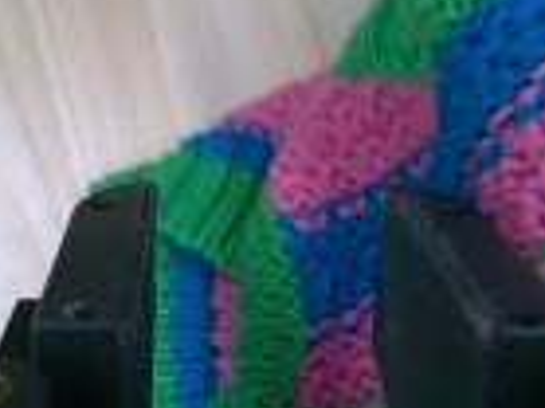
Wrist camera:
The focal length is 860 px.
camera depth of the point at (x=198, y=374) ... 14 centimetres
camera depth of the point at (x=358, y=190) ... 11 centimetres
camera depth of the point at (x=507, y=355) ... 7 centimetres
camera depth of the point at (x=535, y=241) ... 8 centimetres
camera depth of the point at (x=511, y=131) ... 8 centimetres
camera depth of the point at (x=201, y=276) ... 14 centimetres
